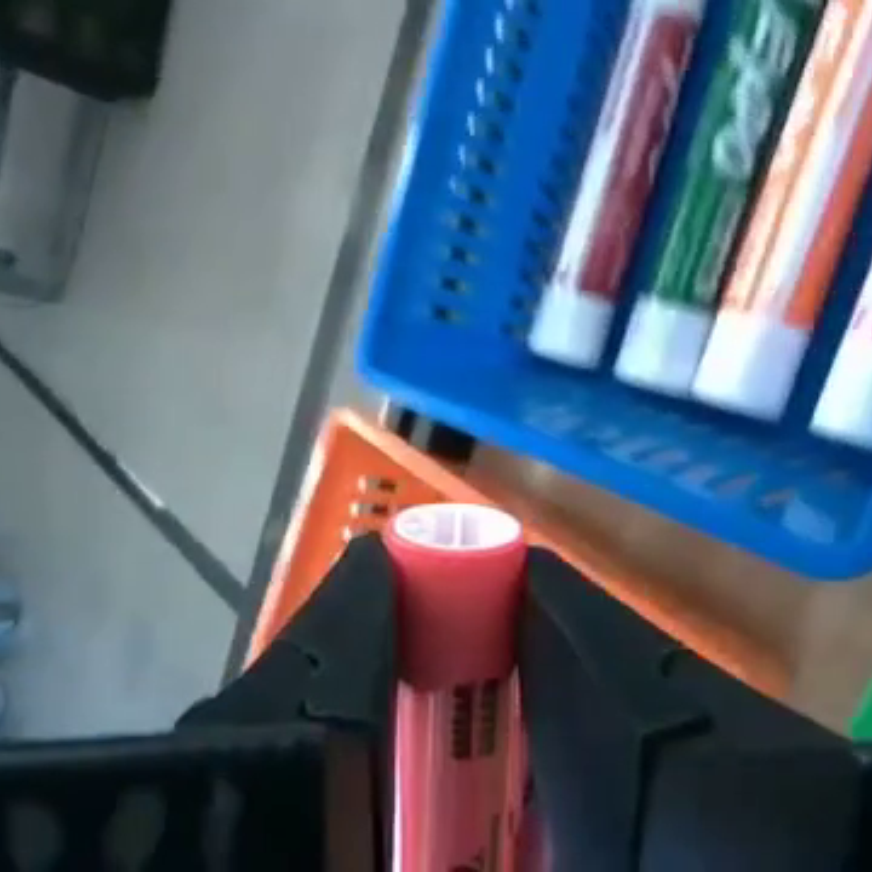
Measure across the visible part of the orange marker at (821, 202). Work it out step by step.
True size ≈ 1.8 cm
Edge pixels: (763, 181), (854, 214)
Size in pixels = sqrt((854 - 763)^2 + (214 - 181)^2) = 97 px
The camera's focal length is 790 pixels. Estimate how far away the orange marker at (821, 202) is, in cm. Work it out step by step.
Depth = focal length * true size / size in pixels = 790 * 1.8 / 97 = 14.7 cm
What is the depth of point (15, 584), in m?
2.752
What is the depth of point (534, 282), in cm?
19.3
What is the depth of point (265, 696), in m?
0.065
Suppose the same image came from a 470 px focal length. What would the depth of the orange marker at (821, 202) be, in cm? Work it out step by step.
Depth = focal length * true size / size in pixels = 470 * 1.8 / 97 = 8.7 cm
